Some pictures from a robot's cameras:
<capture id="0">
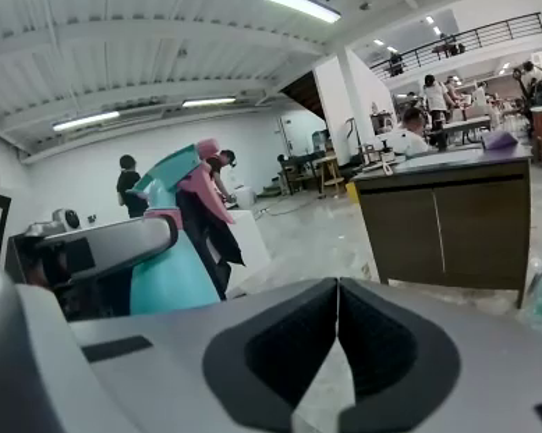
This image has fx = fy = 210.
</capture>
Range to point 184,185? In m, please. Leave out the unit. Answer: 0.19
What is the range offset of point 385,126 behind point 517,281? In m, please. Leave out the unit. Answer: 3.04
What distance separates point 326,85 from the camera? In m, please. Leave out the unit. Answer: 3.87
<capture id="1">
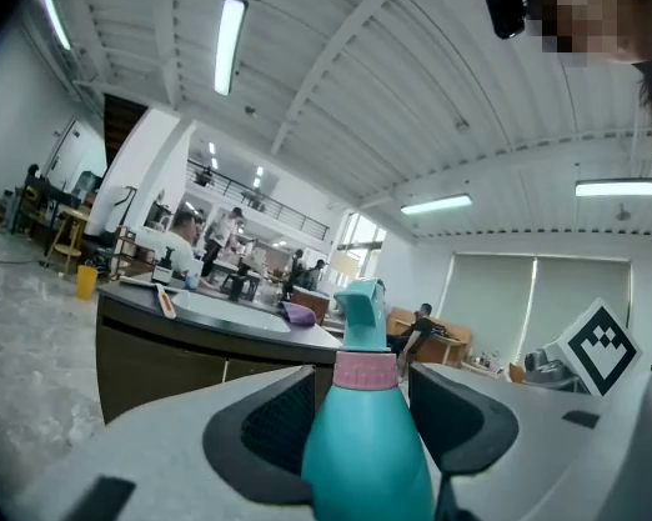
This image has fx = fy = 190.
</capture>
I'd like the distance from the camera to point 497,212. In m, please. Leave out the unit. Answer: 2.27
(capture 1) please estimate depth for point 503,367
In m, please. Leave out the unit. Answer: 2.06
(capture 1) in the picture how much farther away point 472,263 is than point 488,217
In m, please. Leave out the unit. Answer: 0.66
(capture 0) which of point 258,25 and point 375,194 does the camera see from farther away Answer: point 258,25
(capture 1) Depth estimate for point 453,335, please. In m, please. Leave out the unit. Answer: 2.80
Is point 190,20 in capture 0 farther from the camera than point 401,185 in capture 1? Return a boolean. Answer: false
